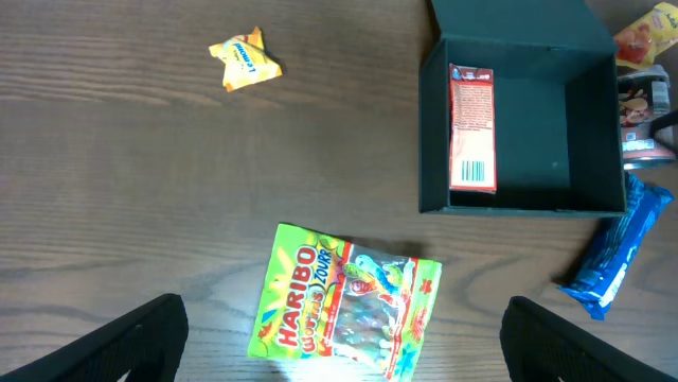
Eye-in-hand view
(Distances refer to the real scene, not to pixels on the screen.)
the point at (384, 214) distance from the point at (244, 110) ... 20.8 centimeters
the point at (244, 110) camera depth ... 41.1 centimeters
the point at (384, 214) depth estimate ... 41.0 centimeters
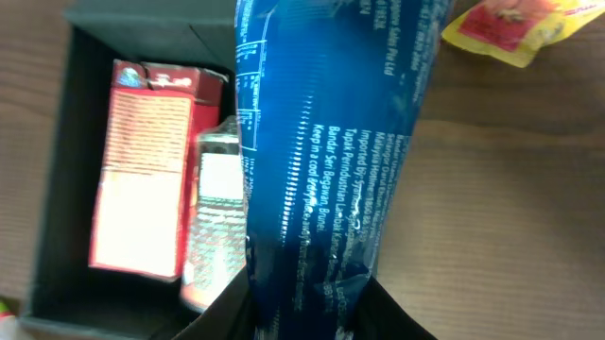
the point at (53, 281) distance from the point at (200, 247) ... 10.0 centimeters
the point at (308, 313) camera depth ... 7.2 centimeters
the point at (200, 247) depth estimate ... 17.5 centimeters
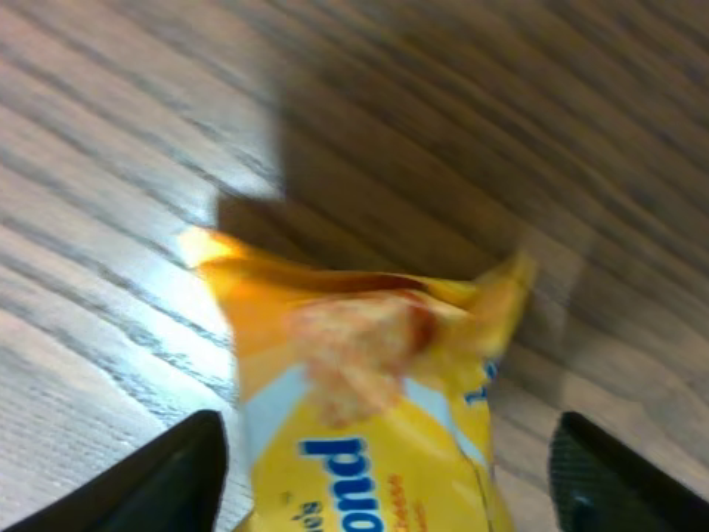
the point at (644, 178) distance from the point at (544, 71) ... 2.9 centimeters
the point at (163, 281) camera depth ... 10.7 centimeters
the point at (644, 178) depth estimate ... 9.0 centimeters
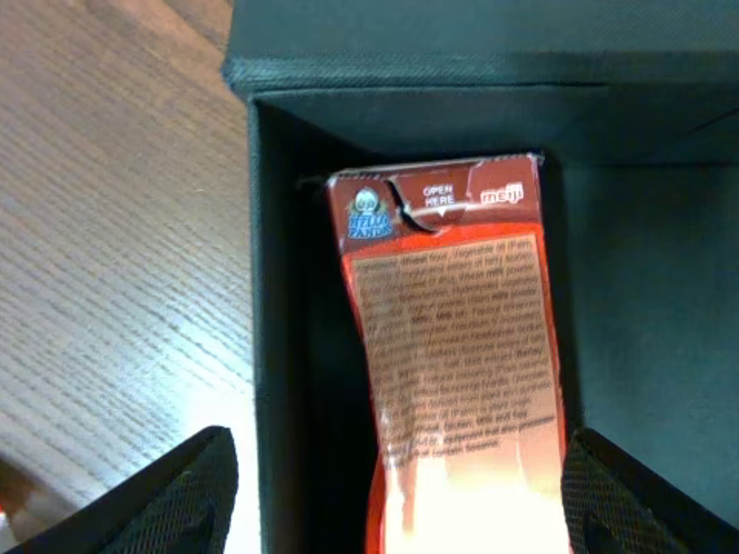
the point at (667, 527) distance from the point at (170, 282) ... 16.9 centimeters
the point at (314, 120) camera depth ... 11.8 centimeters
the point at (170, 282) depth estimate ... 18.5 centimeters
